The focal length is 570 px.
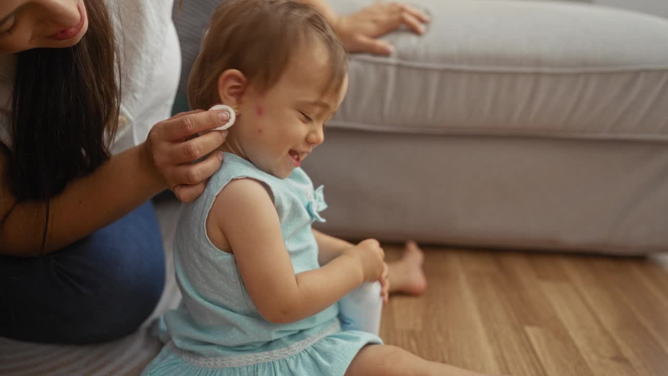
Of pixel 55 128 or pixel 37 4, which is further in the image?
pixel 55 128

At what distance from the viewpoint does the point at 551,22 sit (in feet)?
3.68

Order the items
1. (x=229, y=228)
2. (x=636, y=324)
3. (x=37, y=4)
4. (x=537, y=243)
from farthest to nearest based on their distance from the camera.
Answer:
(x=537, y=243) > (x=636, y=324) > (x=229, y=228) > (x=37, y=4)

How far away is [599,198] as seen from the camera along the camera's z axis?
1.16 metres

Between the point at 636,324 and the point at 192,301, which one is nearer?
the point at 192,301

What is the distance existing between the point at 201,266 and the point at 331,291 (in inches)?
6.3

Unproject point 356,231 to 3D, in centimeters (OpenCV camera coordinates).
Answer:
(5, 9, 120)

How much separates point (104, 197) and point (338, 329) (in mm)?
360

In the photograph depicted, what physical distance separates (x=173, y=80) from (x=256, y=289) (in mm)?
427

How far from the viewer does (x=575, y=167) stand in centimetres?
114

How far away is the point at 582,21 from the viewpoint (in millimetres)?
1130

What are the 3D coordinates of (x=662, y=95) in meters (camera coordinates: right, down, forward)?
(0.61, -0.17, 1.07)

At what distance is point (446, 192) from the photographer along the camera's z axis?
3.80ft

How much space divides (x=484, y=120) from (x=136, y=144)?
63 cm

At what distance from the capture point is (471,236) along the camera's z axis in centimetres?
119

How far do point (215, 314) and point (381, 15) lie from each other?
67cm

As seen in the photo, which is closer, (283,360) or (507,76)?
(283,360)

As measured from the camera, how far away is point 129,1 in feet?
2.58

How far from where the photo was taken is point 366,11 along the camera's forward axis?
1.10m

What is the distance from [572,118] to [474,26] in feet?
0.83

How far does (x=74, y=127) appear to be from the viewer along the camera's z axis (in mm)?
725

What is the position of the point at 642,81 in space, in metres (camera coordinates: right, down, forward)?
(0.57, -0.20, 1.06)

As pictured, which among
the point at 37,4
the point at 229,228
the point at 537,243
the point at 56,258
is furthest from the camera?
the point at 537,243
